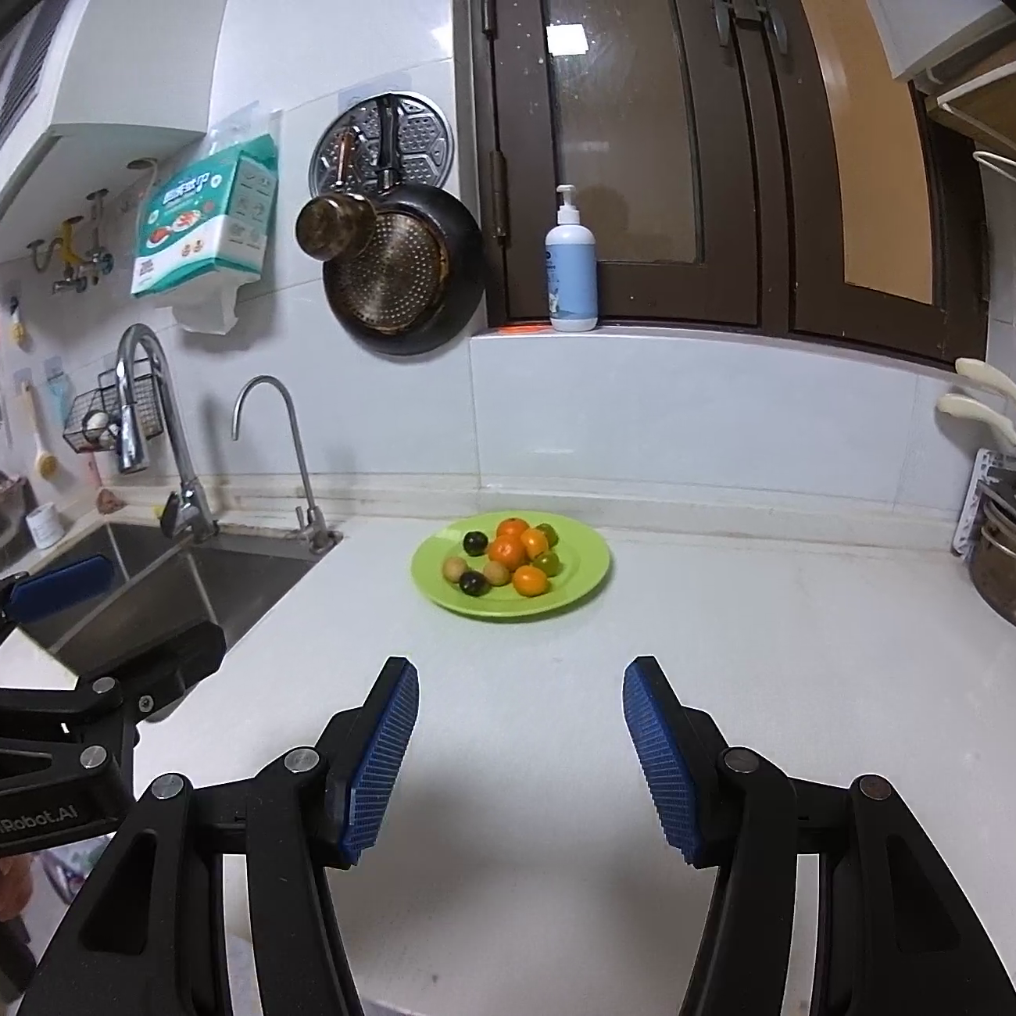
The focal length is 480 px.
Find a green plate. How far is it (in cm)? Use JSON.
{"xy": [581, 548], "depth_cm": 55.6}
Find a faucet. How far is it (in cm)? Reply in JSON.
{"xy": [177, 520], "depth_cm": 61.5}
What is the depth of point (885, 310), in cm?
45.9
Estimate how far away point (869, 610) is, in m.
0.426
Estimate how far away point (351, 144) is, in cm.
43.6
